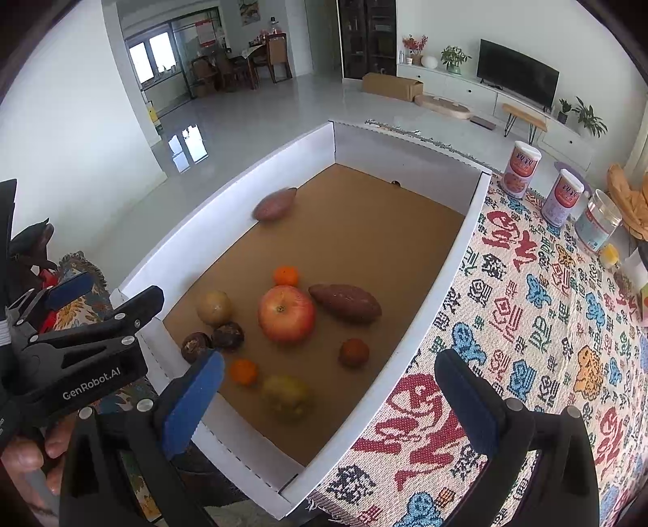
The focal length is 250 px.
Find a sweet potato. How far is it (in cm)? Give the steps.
Position in the image: (349, 303)
Edge pixels: (342, 319), (347, 285)
Size in the image = sqrt((347 - 342)**2 + (319 - 285)**2) = 34 px
True size ~ 3.9 cm
Depth = focal length * true size / size in the image = 250 * 3.9 / 34 = 28.7 cm
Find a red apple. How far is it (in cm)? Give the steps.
Position in the image: (286, 311)
Edge pixels: (258, 311), (314, 316)
Size in the image = sqrt((314 - 258)**2 + (316 - 311)**2) = 56 px
True size ~ 6.1 cm
Depth = focal length * true size / size in the image = 250 * 6.1 / 56 = 27.2 cm
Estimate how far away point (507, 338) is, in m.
0.262
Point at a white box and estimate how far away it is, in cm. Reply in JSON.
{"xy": [428, 171], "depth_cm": 36.3}
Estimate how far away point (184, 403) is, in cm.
6.9
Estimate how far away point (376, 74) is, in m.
2.048
